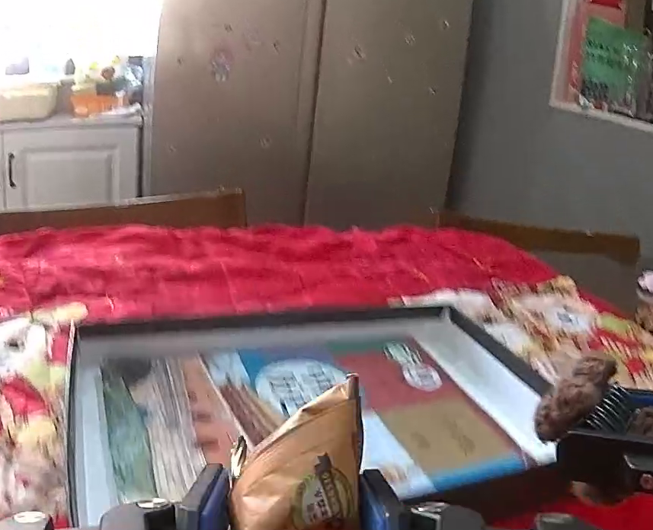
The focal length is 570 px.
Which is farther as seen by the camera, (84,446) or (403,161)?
(403,161)

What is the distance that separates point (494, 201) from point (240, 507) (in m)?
1.64

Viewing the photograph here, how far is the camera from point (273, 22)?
1432mm

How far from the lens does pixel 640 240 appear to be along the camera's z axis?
1.16 metres

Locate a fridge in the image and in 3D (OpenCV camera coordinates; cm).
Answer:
(321,34), at (-0.8, -64.2, 148.6)

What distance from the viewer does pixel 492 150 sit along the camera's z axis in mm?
1652

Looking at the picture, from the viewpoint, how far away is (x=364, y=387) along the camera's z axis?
0.41 metres

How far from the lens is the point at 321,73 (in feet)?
5.00

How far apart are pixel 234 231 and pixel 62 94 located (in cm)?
150.5

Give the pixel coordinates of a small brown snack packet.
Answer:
(301,480)

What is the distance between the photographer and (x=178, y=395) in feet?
1.21

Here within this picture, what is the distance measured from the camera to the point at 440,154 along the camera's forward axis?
173.3 centimetres

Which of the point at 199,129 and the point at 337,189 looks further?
the point at 337,189

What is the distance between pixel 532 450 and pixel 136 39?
212.0 cm

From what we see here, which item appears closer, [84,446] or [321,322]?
[84,446]

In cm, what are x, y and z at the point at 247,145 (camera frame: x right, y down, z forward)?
(-21.3, -33.0, 152.6)

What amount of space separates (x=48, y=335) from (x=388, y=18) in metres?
1.40

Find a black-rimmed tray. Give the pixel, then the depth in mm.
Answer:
(251,321), 437 mm

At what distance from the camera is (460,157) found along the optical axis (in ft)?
5.90

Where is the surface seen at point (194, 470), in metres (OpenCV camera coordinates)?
(-0.075, 0.116, 0.301)
